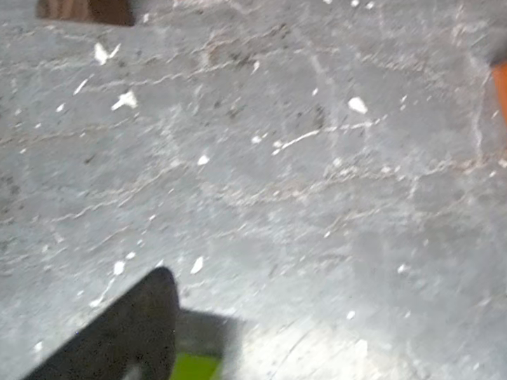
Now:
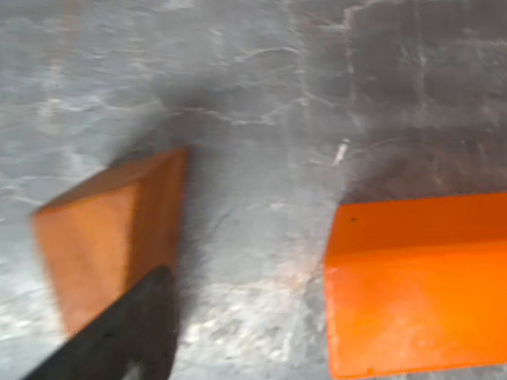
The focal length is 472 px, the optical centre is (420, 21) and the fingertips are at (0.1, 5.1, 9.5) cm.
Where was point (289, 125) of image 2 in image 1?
out of view
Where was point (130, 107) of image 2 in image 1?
[503, 28]
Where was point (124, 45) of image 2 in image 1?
out of view
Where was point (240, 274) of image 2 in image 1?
out of view
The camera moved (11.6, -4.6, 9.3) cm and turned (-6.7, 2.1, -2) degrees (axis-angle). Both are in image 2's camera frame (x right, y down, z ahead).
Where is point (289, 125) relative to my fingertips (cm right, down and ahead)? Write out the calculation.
Match in image 1: out of view, so can't triangulate
Depth by eye ≈ 14.0 cm
Right of the camera ≈ -3.9 cm
Down from the camera ≈ 2.9 cm
From the fingertips = (right, down, depth) − fingertips = (-3.9, 2.9, 14.0) − (0.1, 5.1, 9.5) = (-4.0, -2.2, 4.5) cm
Would closing now pinch that exact spot? no
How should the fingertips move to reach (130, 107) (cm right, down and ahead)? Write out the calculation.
Match in image 1: (503, 28)
Lens distortion: small
Corrected for the turn = (503, 28) rotated by (6.7, -2.1, 2) degrees = (486, -25)
Shift in x = 486 − 130 = 356 px
Pixels from centre = 486 − 420 = 66 px
Depth = (focal length × move right − pixels from centre × move ahead) ÷ shift = (472 × 11.6 − 66 × 9.3) ÷ 356 = (5475.2 − 613.8) ÷ 356 = 4861.4 ÷ 356 = 13.7 cm
Right of the camera ≈ -8.4 cm
Down from the camera ≈ 2.3 cm
From the fingertips = (right, down, depth) − fingertips = (-8.4, 2.3, 13.7) − (0.1, 5.1, 9.5) = (-8.5, -2.8, 4.2) cm
Would closing now pinch that exact spot? no
